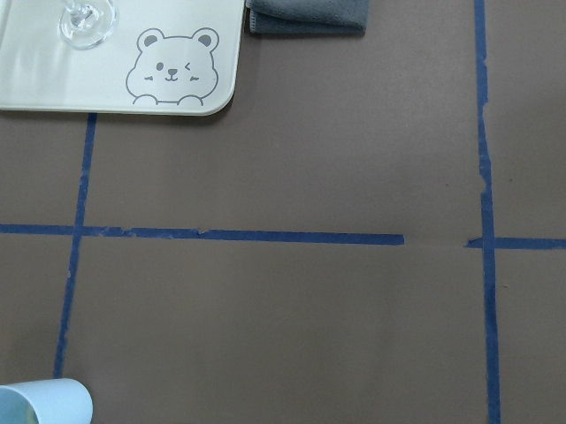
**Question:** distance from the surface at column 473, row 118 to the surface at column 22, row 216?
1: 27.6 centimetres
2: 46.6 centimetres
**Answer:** 2

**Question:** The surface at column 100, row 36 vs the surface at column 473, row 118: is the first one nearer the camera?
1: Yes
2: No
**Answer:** 2

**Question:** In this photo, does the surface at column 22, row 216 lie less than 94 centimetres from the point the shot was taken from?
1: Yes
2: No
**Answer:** 1

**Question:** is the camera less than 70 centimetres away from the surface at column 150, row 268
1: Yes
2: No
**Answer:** 1

